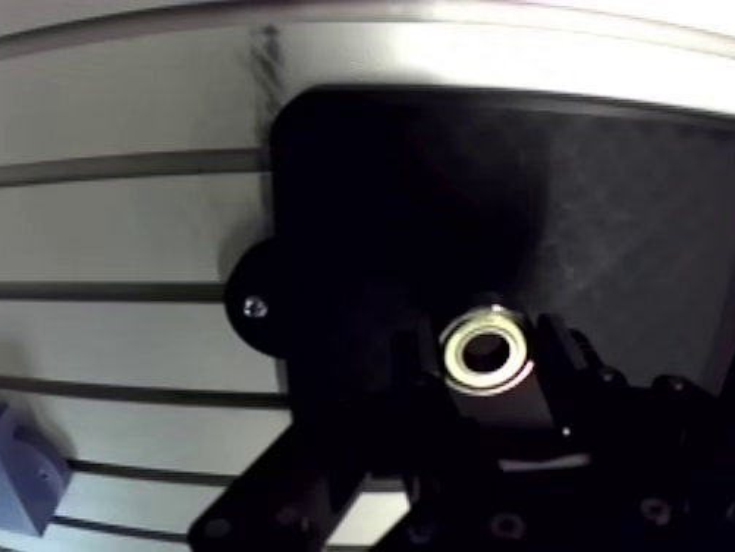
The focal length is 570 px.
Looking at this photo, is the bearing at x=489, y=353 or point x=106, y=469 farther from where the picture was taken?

point x=106, y=469

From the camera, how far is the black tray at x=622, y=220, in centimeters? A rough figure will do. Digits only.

19

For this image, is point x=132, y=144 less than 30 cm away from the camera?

Yes

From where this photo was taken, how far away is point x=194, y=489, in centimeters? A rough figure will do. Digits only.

25

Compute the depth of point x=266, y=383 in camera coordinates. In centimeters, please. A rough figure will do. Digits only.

22

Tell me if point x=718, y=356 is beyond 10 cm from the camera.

Yes

